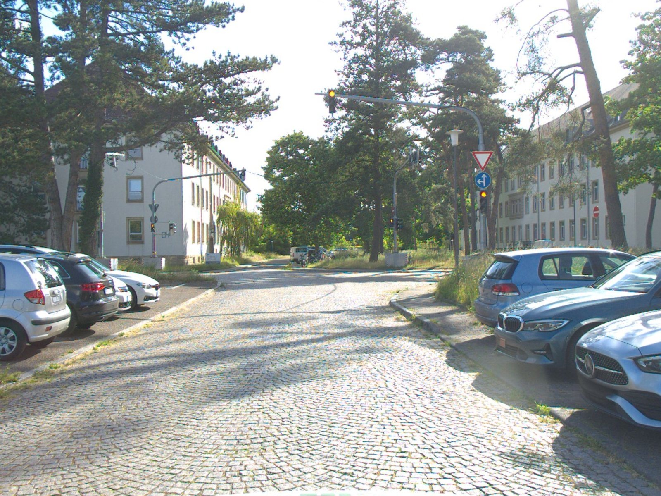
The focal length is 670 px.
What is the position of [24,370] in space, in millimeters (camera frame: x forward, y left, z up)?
(9200, 4254, -1615)

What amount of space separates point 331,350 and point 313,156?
191ft

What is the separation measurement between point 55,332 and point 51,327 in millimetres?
299

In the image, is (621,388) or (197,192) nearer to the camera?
(621,388)

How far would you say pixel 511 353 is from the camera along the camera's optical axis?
27.8 feet

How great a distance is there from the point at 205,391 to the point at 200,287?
21.0 meters

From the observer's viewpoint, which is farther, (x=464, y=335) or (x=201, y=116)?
(x=201, y=116)

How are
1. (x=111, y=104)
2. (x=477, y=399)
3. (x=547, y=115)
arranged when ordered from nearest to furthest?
1. (x=477, y=399)
2. (x=111, y=104)
3. (x=547, y=115)

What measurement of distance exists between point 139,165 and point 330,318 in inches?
1842

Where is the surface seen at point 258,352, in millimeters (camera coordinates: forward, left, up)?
(10101, 1092, -1508)

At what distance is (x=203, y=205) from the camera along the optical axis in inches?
2759

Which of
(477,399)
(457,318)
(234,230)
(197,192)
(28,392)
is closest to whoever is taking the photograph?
(477,399)

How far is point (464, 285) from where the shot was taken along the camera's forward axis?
658 inches

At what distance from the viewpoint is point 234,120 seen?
31273 mm

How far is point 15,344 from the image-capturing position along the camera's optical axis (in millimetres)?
9493

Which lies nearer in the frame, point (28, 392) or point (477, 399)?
point (477, 399)

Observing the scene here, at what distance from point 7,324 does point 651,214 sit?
49068 mm

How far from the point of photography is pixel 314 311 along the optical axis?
55.3 ft

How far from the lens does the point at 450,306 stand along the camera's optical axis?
1683cm

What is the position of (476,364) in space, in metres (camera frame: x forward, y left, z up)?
(9.32, -2.03, -1.54)

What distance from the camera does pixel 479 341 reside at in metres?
11.4

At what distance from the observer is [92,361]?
10178 millimetres

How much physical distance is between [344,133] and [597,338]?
165ft
